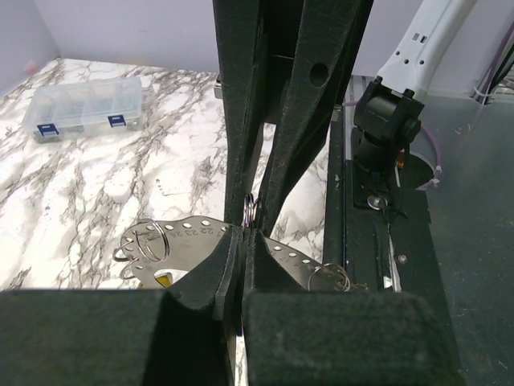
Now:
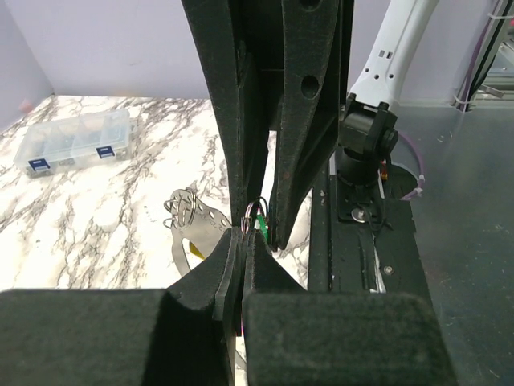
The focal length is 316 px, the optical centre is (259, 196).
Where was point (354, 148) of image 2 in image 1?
[373, 133]
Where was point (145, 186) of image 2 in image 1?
[157, 158]
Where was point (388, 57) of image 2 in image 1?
[421, 41]
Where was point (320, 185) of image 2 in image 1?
[335, 169]
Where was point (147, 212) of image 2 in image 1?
[159, 186]
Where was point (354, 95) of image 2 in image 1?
[381, 78]
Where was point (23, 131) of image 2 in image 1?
[29, 93]
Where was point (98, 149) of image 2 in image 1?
[109, 117]
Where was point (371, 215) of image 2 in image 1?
[387, 202]
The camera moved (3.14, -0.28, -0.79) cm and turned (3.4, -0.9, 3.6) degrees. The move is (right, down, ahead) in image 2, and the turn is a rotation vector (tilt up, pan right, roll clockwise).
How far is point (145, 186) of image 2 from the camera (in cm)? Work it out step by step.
In image 1: (157, 158)
Lens distortion: small
Corrected for the turn = (157, 158) rotated by (-3.4, 0.9, -3.6) degrees = (161, 183)
Shift in x = 161 - 145 = 16 px
Pixels from centre = 161 - 259 = -98 px
Depth = (focal length * move right - pixels from centre * move ahead) / shift = (316 * 3.14 - (-98) * (-0.79)) / 16 = (992.24 - 77.42) / 16 = 914.82 / 16 = 57.2 cm
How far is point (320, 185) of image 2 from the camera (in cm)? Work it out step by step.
In image 1: (335, 169)
Lens distortion: small
Corrected for the turn = (335, 169) rotated by (-3.4, 0.9, -3.6) degrees = (339, 183)
Shift in x = 339 - 320 = 19 px
Pixels from centre = 339 - 259 = 80 px
Depth = (focal length * move right - pixels from centre * move ahead) / shift = (316 * 3.14 - 80 * (-0.79)) / 19 = (992.24 - (-63.2)) / 19 = 1055.44 / 19 = 55.5 cm
